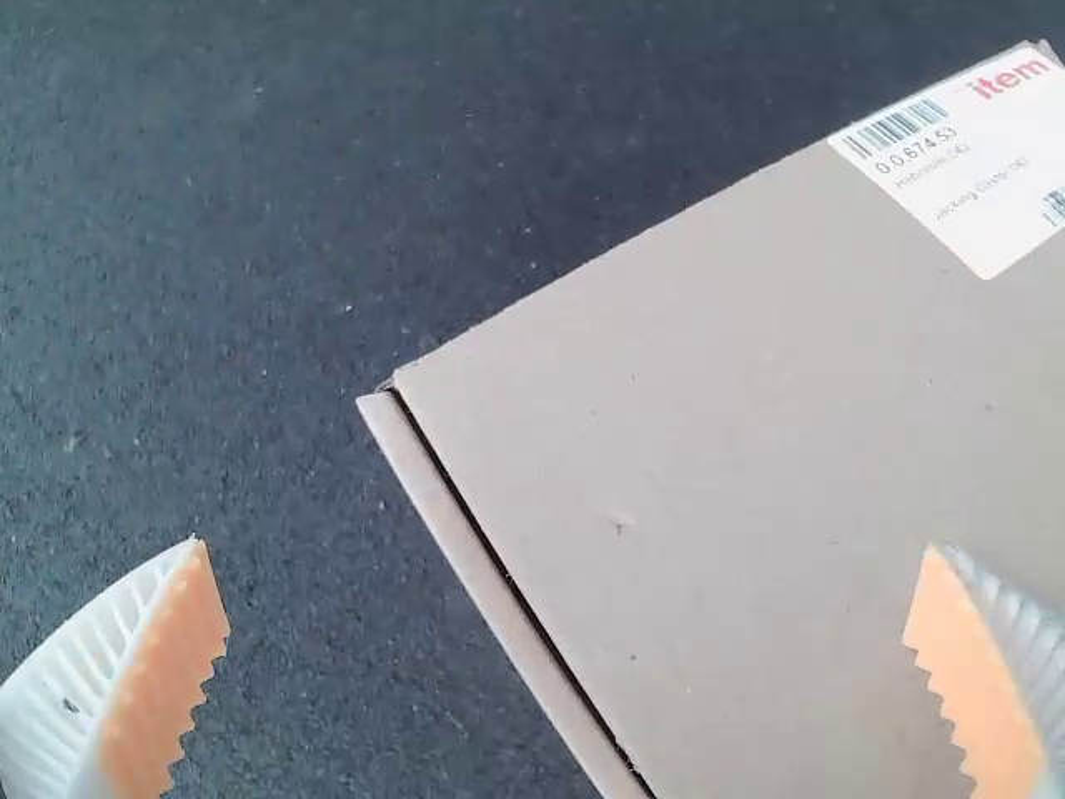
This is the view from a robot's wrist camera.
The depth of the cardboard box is 5.7 inches.
